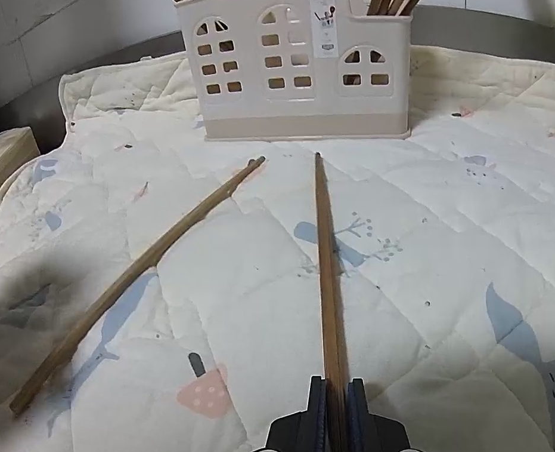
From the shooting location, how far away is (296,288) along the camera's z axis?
0.561ft

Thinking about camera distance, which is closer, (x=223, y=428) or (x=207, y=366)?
(x=223, y=428)

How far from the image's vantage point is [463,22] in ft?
1.043

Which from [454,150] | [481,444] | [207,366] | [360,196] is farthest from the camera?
[454,150]

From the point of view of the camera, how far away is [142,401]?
13.3 centimetres

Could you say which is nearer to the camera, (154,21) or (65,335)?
(65,335)

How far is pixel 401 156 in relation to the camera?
266mm

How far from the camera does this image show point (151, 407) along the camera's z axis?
0.428 feet

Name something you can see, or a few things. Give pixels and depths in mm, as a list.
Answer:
- cream house-shaped utensil holder (297, 69): 282 mm
- quilted mat (512, 226): 183 mm

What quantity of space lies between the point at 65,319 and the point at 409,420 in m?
0.190

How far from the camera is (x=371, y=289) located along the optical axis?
0.161m

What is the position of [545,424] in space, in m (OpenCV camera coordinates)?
(0.095, 0.067, 0.091)

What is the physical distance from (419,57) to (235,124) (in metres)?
0.203

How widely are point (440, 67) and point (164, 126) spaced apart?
12.37 inches

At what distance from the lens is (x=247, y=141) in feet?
1.082

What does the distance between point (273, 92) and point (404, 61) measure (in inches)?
4.31

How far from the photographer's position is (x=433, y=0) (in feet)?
1.083

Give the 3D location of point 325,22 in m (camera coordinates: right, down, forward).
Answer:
(0.030, -0.158, 0.252)
